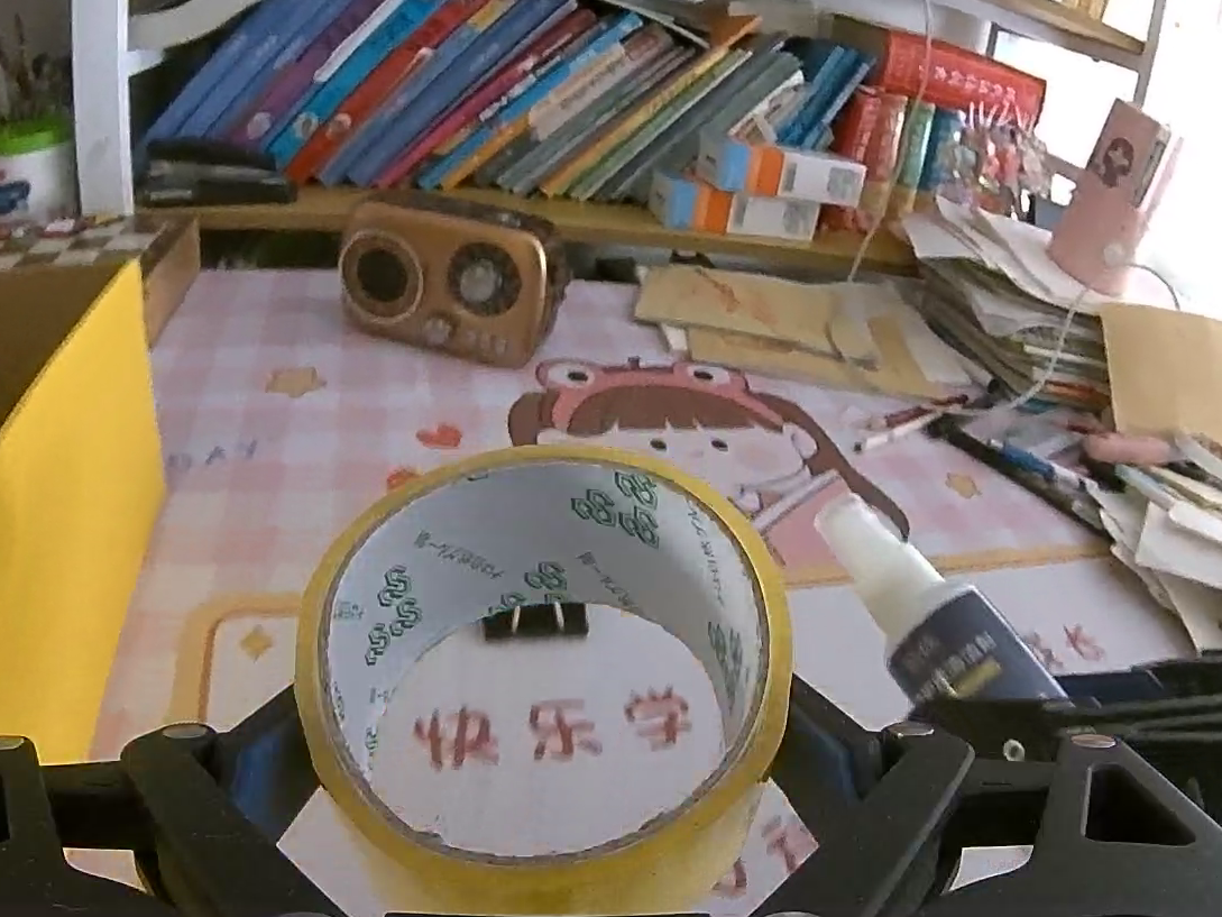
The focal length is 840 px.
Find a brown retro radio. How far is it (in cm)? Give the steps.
Position in the image: (451, 275)
Edges: (432, 348), (469, 202)
Size in the image = sqrt((469 - 432)^2 + (348 - 202)^2) = 151 px
True size: about 9.0 cm
Distance = focal length * true size / size in the image = 840 * 9.0 / 151 = 50.1 cm
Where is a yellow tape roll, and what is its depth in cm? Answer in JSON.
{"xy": [545, 523], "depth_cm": 15.3}
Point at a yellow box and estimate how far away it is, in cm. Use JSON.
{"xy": [53, 574], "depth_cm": 22.1}
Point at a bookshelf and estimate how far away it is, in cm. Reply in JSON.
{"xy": [607, 225], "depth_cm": 66.1}
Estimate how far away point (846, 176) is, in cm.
66.5
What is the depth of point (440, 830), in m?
0.24
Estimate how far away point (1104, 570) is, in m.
0.40
